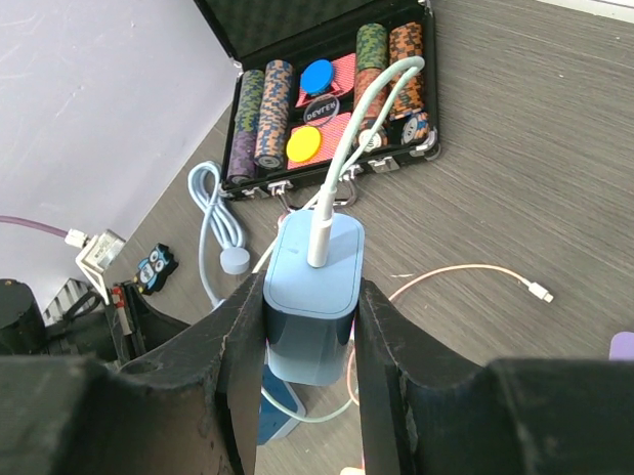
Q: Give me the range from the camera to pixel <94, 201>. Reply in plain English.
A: 0.74 m.
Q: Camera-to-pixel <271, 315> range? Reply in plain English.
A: I'd say 0.13 m.
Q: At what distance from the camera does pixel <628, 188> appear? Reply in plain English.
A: It's 0.37 m away.
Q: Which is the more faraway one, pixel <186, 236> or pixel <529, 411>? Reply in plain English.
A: Farther: pixel <186, 236>
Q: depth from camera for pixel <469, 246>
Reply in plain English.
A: That's 0.43 m.
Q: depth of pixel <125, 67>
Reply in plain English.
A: It's 0.66 m away.
